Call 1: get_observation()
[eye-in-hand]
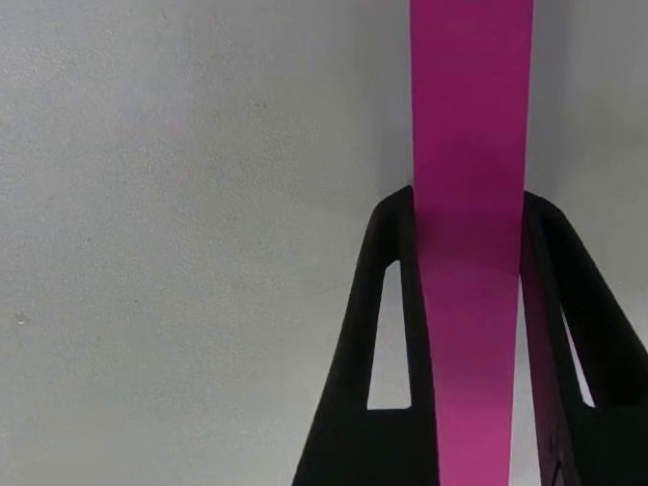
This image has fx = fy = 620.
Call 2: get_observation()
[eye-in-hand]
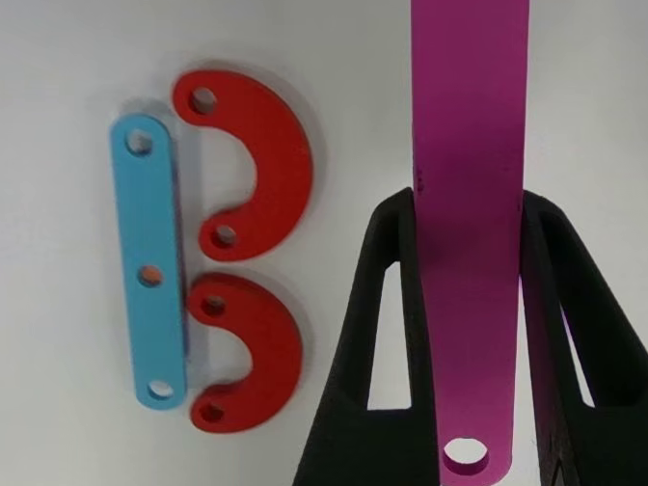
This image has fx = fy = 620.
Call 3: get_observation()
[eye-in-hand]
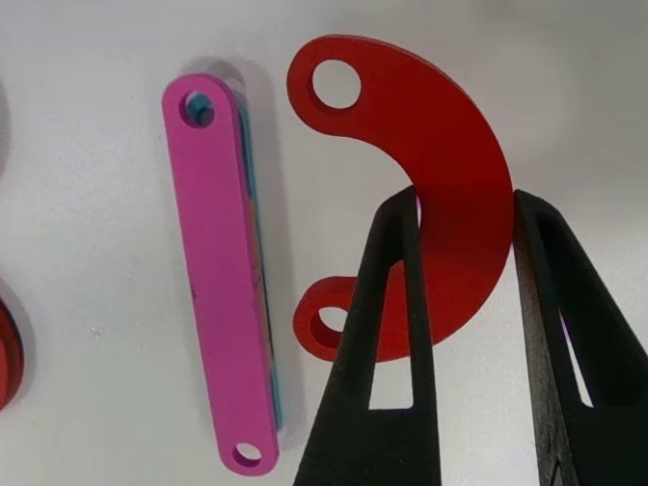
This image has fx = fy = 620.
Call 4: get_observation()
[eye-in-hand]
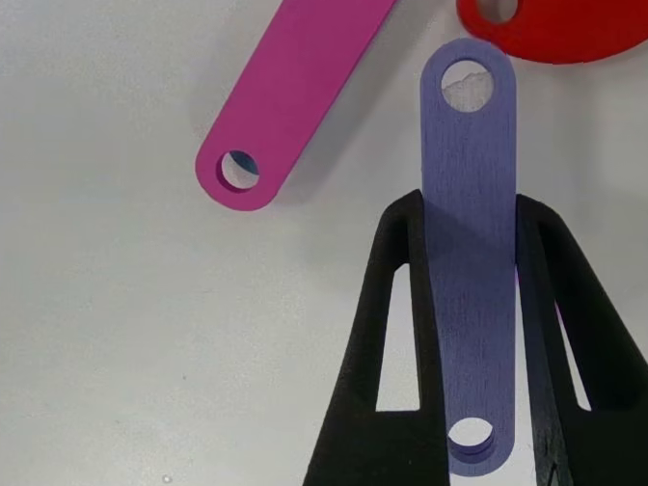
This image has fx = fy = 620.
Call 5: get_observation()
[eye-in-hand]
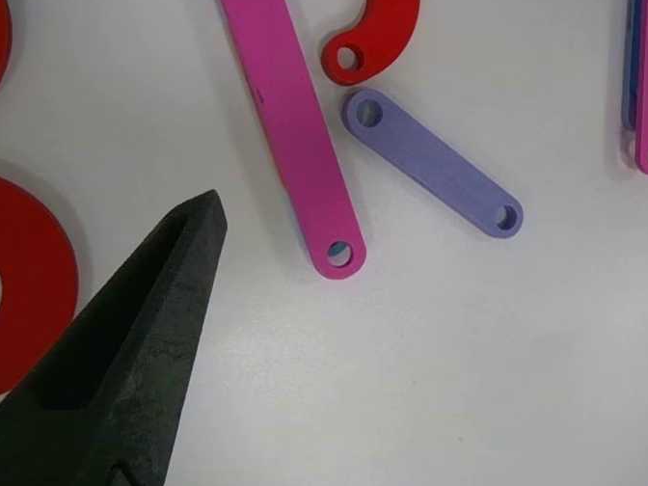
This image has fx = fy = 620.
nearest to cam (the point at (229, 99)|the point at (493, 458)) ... point at (229, 99)
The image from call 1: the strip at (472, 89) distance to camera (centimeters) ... 9.7
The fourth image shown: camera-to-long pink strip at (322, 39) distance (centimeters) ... 13.4
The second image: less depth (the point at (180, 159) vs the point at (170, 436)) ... point at (180, 159)
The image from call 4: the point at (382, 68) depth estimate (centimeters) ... 14.5
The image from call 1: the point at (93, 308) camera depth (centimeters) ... 14.2
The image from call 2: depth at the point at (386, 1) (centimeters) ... 21.3
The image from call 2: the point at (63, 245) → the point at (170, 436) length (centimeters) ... 9.5
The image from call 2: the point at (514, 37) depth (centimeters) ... 10.5
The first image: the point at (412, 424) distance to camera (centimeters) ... 7.6
